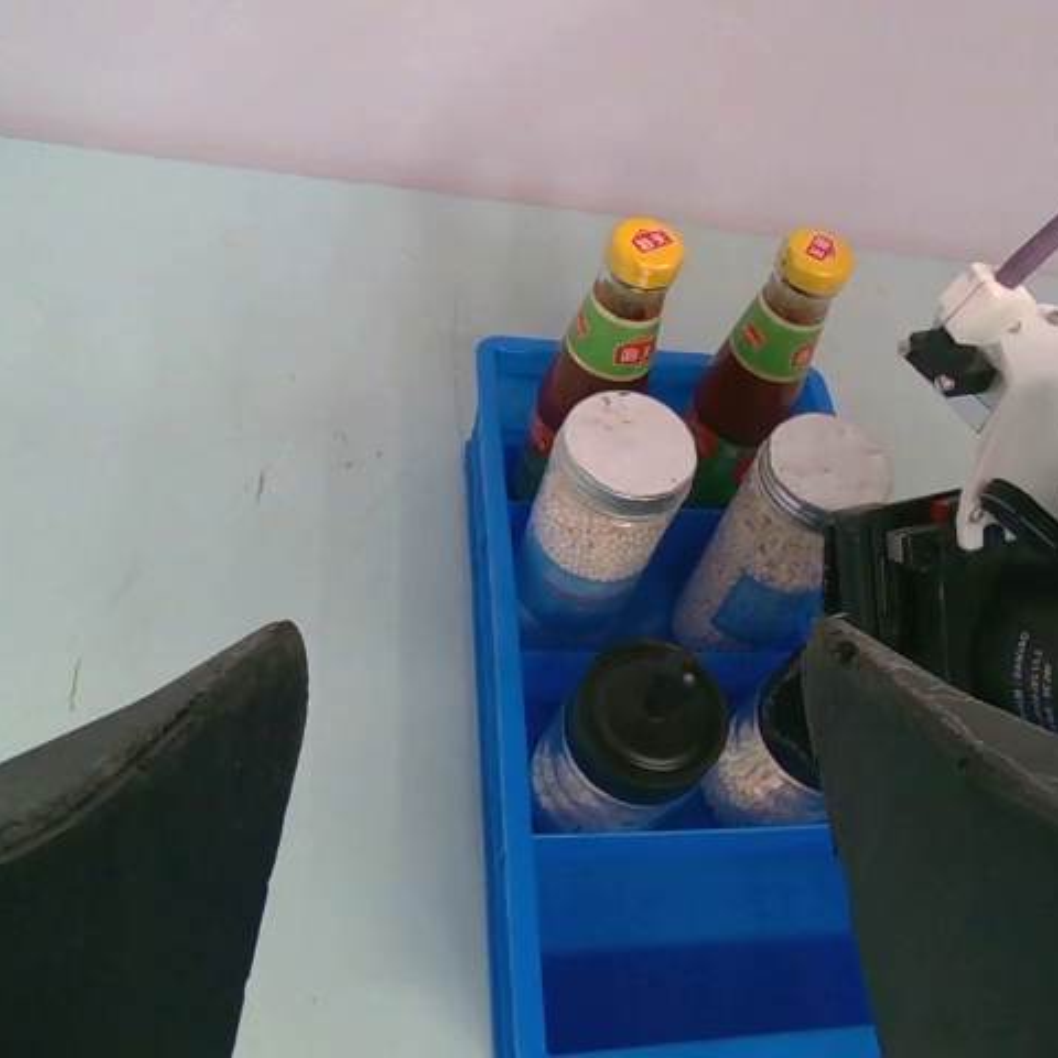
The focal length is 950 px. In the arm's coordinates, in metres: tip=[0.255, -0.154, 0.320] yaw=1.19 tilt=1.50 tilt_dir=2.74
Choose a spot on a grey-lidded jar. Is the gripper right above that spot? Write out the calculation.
Grey-lidded jar: at (823, 468)
Going straight down, the gripper lands at: (388, 989)
Offset right in the image ≈ 0.152 m
Offset up in the image ≈ 0.183 m
Image right, in the arm's axes = (cos(yaw), sin(yaw)) = (cos(1.19), sin(1.19)) = (0.372, 0.928)
Image up, in the arm's axes = (-sin(yaw), cos(yaw)) = (-0.928, 0.372)
Move = offset right × image right + offset up × image up = 0.152 × (0.372, 0.928) + 0.183 × (-0.928, 0.372) = (-0.113, 0.209) m
Goal = tip + move = (0.255, -0.154) + (-0.113, 0.209) = (0.142, 0.055) m
Length of the move = √((-0.113)² + 0.209²) = 0.238 m
Lined up (within 0.02 m)? 0.238 ≥ 0.02, so no
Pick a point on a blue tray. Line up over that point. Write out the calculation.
Blue tray: at (673, 948)
Going straight down, the gripper lands at: (388, 989)
Offset right in the image ≈ 0.126 m
Offset up in the image ≈ 0.020 m
Image right, in the arm's axes = (cos(yaw), sin(yaw)) = (cos(1.19), sin(1.19)) = (0.372, 0.928)
Image up, in the arm's axes = (-sin(yaw), cos(yaw)) = (-0.928, 0.372)
Move = offset right × image right + offset up × image up = 0.126 × (0.372, 0.928) + 0.020 × (-0.928, 0.372) = (0.028, 0.124) m
Goal = tip + move = (0.255, -0.154) + (0.028, 0.124) = (0.283, -0.030) m
Length of the move = √(0.028² + 0.124²) = 0.127 m
Lined up before the move (within 0.02 m)? 0.127 ≥ 0.02, so no
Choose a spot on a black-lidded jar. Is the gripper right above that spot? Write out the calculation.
Black-lidded jar: at (627, 750)
Going straight down, the gripper lands at: (388, 989)
Offset right in the image ≈ 0.073 m
Offset up in the image ≈ 0.067 m
Image right, in the arm's axes = (cos(yaw), sin(yaw)) = (cos(1.19), sin(1.19)) = (0.372, 0.928)
Image up, in the arm's axes = (-sin(yaw), cos(yaw)) = (-0.928, 0.372)
Move = offset right × image right + offset up × image up = 0.073 × (0.372, 0.928) + 0.067 × (-0.928, 0.372) = (-0.035, 0.093) m
Goal = tip + move = (0.255, -0.154) + (-0.035, 0.093) = (0.220, -0.061) m
Length of the move = √((-0.035)² + 0.093²) = 0.099 m
Lined up (within 0.02 m)? 0.099 ≥ 0.02, so no
